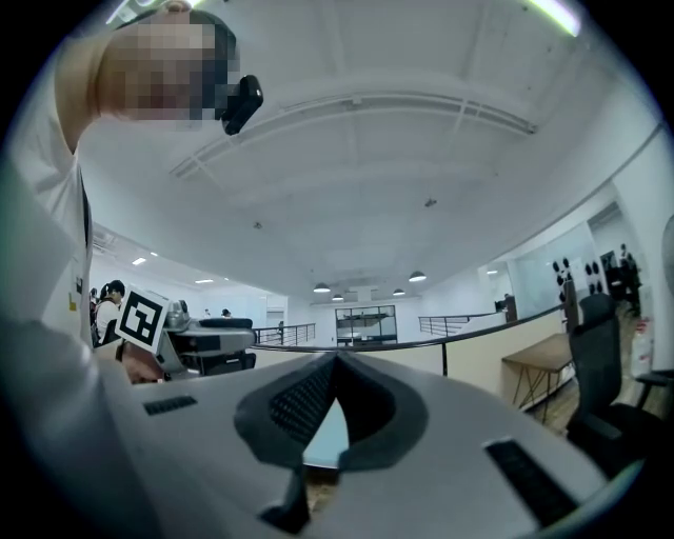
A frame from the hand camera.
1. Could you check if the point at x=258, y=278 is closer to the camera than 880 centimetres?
yes
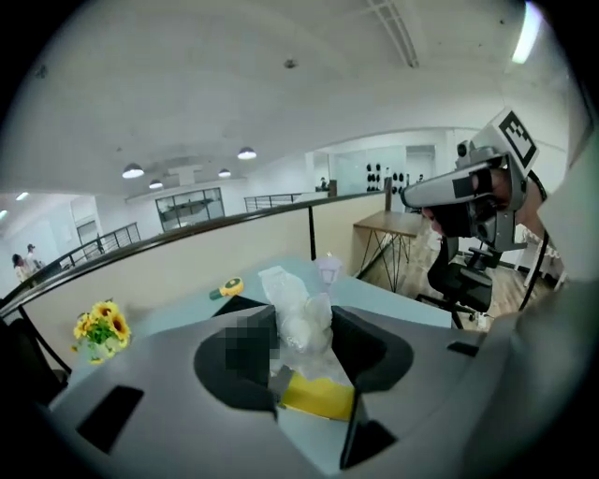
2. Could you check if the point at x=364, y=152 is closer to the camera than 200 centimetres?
no
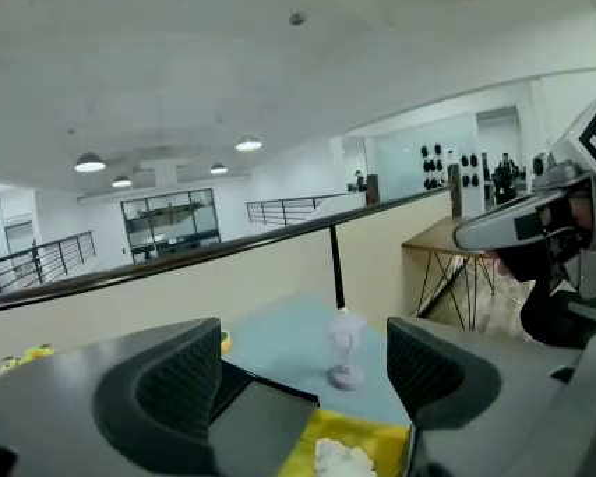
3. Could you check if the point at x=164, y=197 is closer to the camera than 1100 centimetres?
yes
